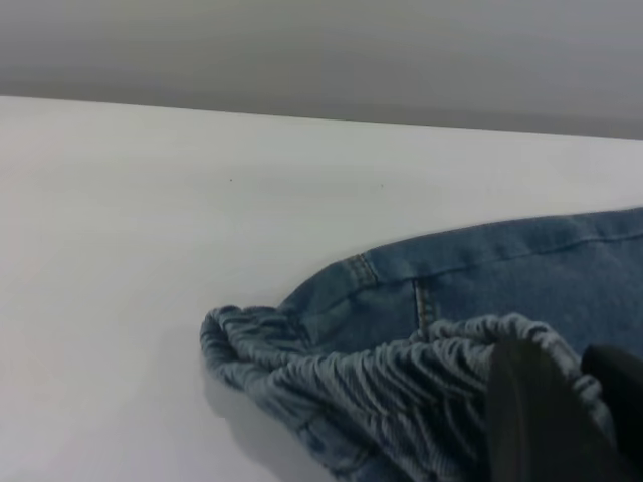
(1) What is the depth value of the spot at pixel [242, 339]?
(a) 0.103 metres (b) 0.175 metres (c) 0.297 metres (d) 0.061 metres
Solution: (c)
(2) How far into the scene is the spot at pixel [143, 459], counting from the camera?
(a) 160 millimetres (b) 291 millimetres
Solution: (b)
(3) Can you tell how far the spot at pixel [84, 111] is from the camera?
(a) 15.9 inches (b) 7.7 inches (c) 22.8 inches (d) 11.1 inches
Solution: (a)
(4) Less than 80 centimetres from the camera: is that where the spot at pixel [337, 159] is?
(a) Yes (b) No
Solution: (a)
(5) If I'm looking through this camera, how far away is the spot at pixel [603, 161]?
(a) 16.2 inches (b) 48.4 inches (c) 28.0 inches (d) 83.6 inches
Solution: (a)
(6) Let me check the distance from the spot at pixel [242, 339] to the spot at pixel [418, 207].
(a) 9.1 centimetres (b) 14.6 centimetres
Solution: (b)
